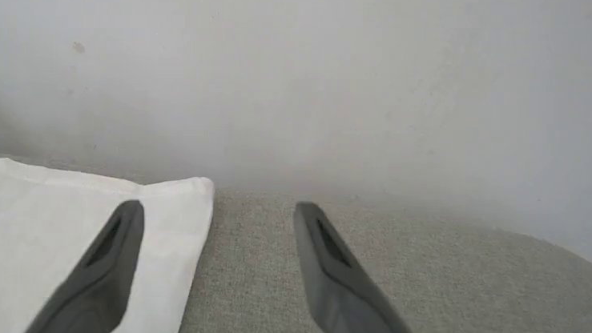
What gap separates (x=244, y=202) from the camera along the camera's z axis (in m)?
0.289

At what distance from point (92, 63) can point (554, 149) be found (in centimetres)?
40.7

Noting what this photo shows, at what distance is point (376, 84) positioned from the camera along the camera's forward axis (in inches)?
13.20

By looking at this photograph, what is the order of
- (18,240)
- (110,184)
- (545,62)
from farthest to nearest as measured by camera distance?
(545,62)
(110,184)
(18,240)

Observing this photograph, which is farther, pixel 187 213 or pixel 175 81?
pixel 175 81

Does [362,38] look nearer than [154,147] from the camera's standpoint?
Yes

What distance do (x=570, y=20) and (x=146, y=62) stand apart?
1.024 feet

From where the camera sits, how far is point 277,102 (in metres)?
0.347

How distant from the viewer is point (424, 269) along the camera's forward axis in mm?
278

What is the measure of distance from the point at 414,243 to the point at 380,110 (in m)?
0.117

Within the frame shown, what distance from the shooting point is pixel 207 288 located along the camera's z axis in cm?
22.1

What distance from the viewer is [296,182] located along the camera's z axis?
1.362ft

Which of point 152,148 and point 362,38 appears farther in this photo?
point 152,148

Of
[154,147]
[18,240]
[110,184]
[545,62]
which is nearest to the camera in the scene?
[18,240]

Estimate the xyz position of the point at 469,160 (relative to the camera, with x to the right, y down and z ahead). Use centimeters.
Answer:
(15.5, -0.5, 39.2)

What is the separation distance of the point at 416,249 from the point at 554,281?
0.096m

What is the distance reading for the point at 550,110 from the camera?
35.3 centimetres

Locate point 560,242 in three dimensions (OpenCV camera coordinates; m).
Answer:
(0.274, 0.080, 0.467)

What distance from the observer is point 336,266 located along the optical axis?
0.278 ft

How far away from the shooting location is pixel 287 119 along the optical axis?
36.1 centimetres

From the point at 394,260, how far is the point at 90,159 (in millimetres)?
316

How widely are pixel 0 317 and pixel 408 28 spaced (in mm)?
316

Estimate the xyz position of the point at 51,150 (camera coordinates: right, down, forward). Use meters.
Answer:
(-0.263, -0.017, 0.389)
